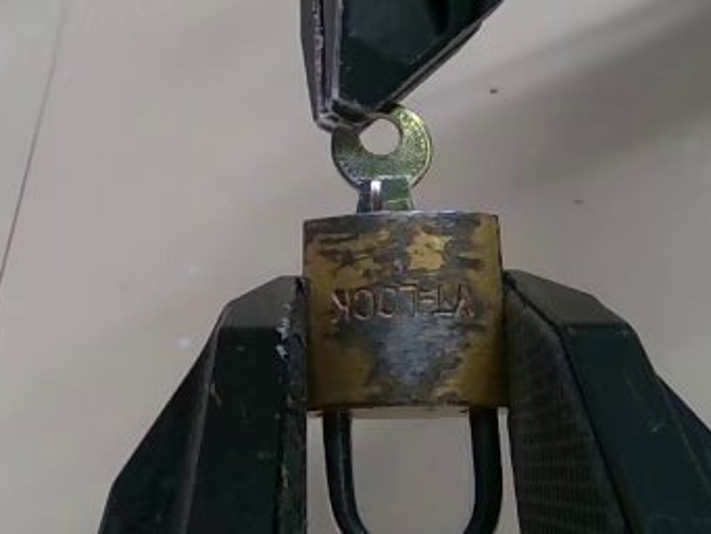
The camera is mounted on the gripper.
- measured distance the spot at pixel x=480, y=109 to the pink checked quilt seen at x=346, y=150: Not found.
